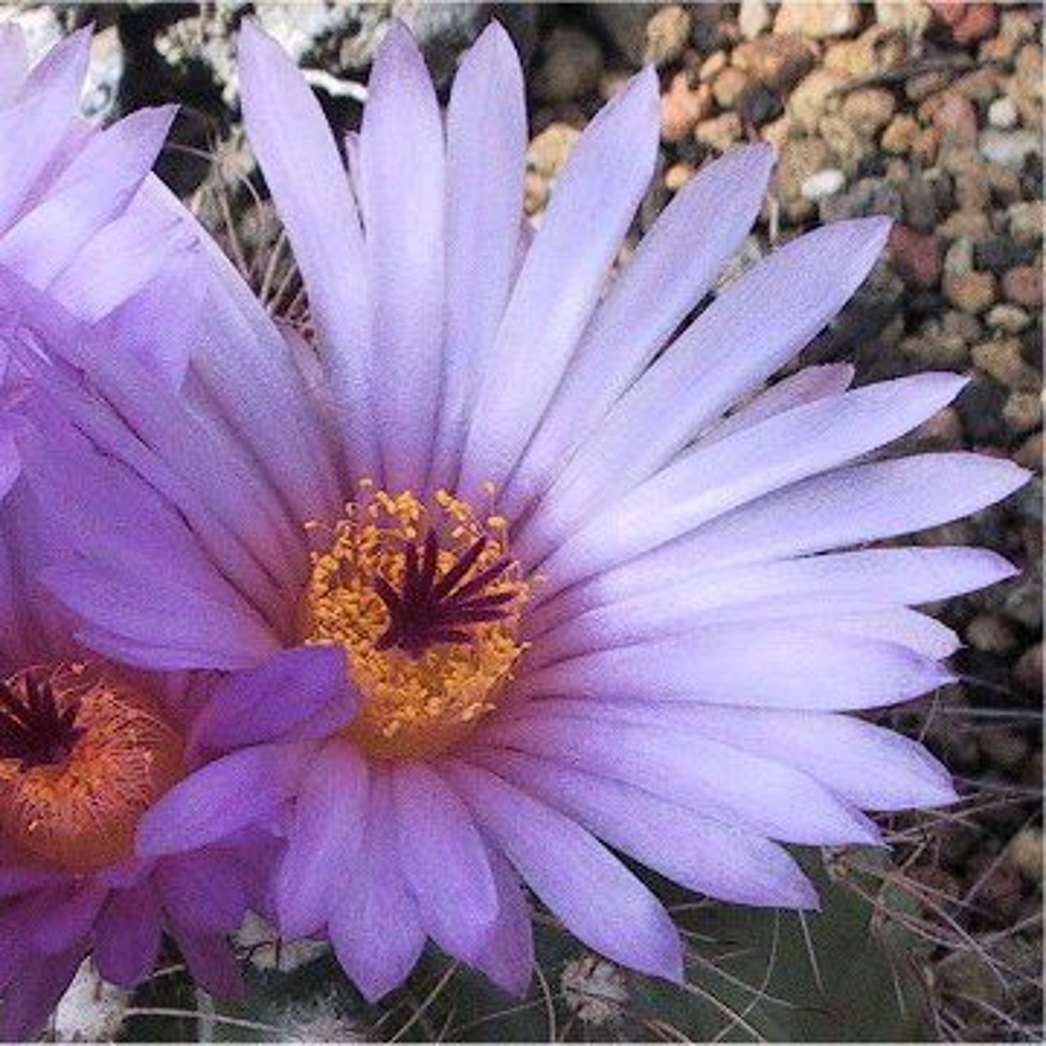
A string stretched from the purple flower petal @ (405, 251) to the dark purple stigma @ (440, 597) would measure 0.026 metres.
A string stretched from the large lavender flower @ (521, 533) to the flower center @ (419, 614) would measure 0.024 metres.
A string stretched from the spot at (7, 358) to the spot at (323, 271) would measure 0.036 metres.
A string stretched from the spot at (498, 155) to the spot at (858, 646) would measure 0.044 metres.
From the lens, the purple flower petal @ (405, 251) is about 0.240 metres away.
